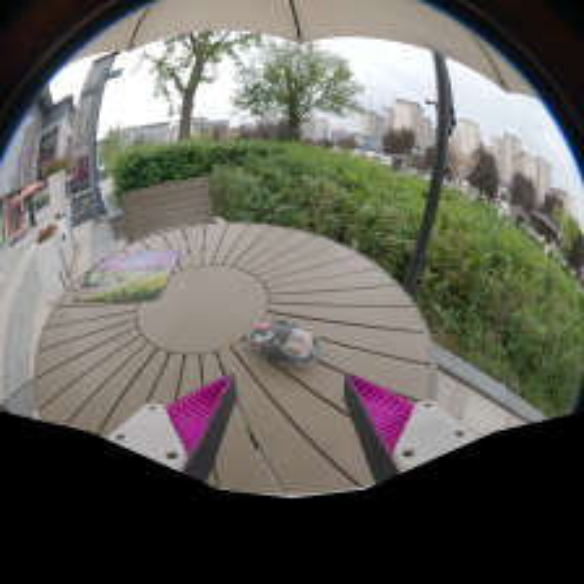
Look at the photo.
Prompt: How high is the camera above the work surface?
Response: 25.3 cm

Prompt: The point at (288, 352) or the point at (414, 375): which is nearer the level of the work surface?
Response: the point at (414, 375)

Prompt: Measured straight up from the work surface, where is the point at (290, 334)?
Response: 3.2 cm

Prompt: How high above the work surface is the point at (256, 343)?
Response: 1.7 cm

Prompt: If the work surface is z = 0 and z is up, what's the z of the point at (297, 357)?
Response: 2.2 cm

